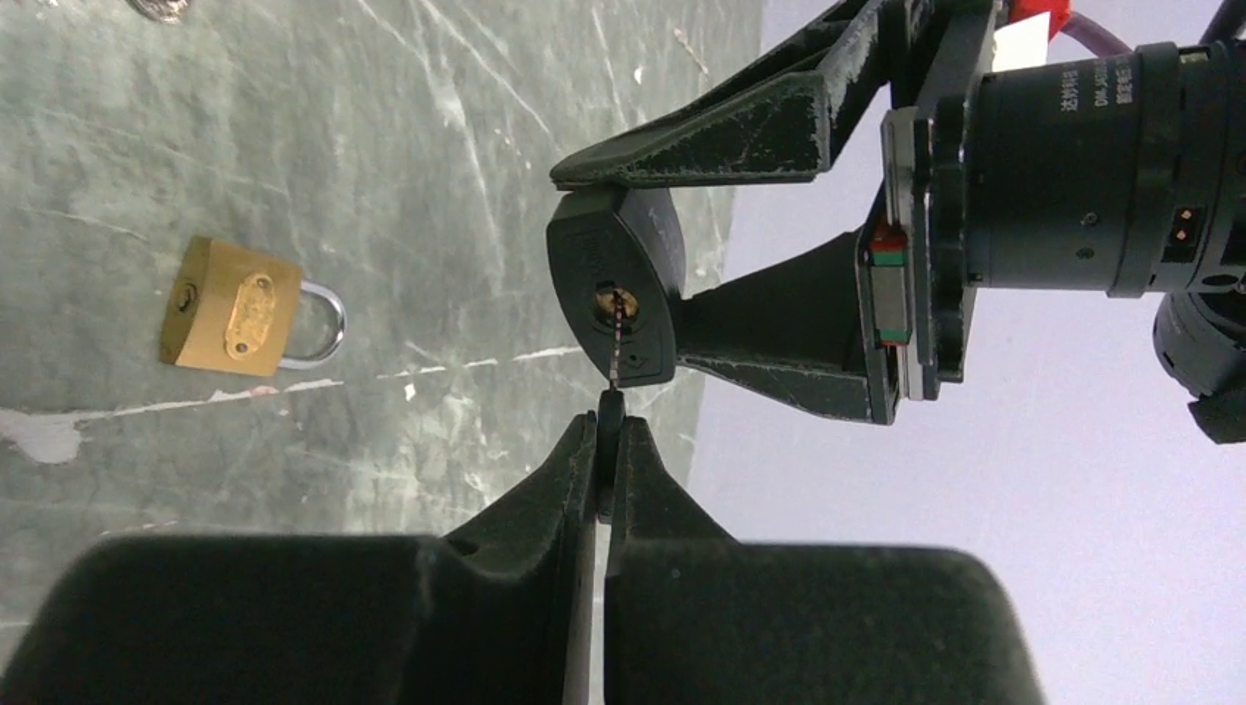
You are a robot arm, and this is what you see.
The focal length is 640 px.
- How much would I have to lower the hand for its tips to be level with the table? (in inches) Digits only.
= 5.1
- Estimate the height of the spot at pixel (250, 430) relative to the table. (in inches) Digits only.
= 0.0
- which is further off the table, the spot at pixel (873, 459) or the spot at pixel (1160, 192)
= spot at pixel (1160, 192)
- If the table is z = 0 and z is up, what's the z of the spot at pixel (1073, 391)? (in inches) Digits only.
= 13.1
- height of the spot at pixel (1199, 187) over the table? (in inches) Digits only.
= 9.4
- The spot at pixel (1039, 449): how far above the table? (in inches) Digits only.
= 12.5
